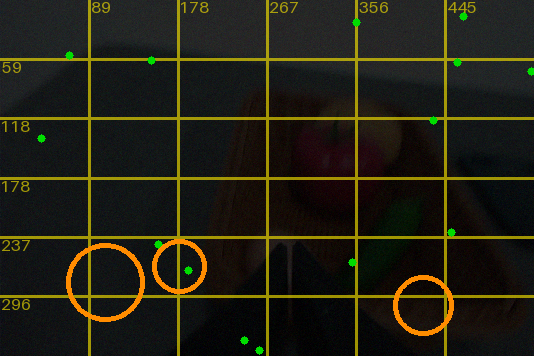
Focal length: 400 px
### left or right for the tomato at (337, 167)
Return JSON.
{"estimate": "right"}

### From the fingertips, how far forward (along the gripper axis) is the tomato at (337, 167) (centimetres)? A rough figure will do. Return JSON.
{"estimate_cm": 20}

